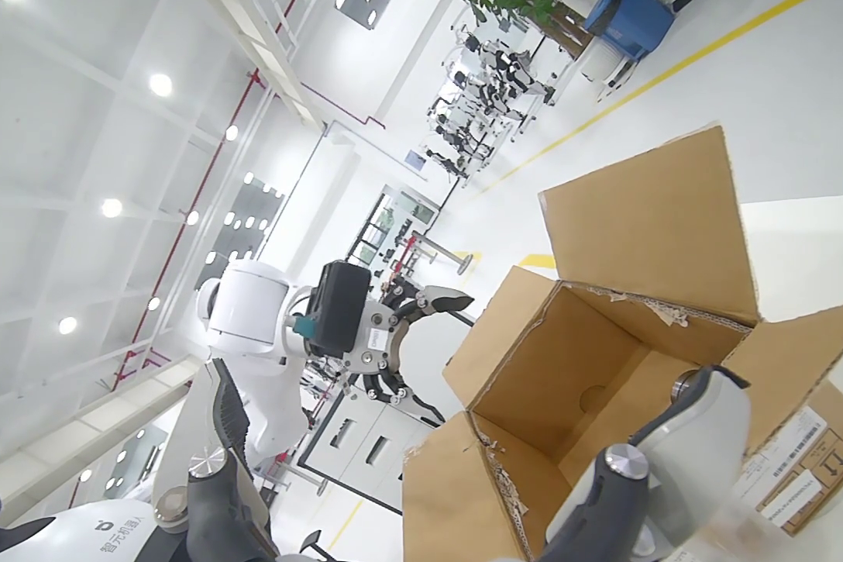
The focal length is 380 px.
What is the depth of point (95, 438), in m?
3.59
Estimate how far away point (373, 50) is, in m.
4.68
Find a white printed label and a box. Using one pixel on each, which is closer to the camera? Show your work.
White printed label: at (795, 496), depth ≈ 28.0 cm
Box: at (564, 368), depth ≈ 53.6 cm
Compare the depths: 28.0 < 53.6
Closer to the camera: white printed label
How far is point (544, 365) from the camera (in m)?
0.53
